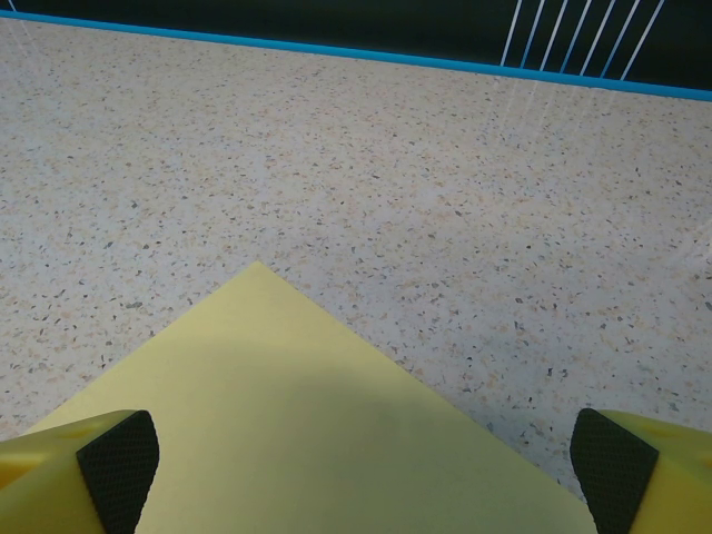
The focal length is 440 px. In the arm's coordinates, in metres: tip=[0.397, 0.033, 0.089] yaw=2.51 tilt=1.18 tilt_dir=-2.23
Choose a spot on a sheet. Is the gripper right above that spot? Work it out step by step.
Sheet: pixel (300, 423)
Where the gripper would land: (352, 519)
Gap right in the image ≈ -0.021 m
Gap up in the image ≈ 0.034 m
Image right, in the arm's axes = (cos(yaw), sin(yaw)) = (cos(2.51), sin(2.51)) = (-0.807, 0.590)
Image up, in the arm's axes = (-sin(yaw), cos(yaw)) = (-0.590, -0.807)
Move = gap right × image right + gap up × image up = -0.021 × (-0.807, 0.590) + 0.034 × (-0.590, -0.807) = (-0.003, -0.040) m
Target = tip + move = (0.397, 0.033) + (-0.003, -0.040) = (0.394, -0.007) m
Length of the move = √((-0.003)² + (-0.040)²) = 0.040 m
Lined up (within 0.02 m)? 0.040 ≥ 0.02, so no
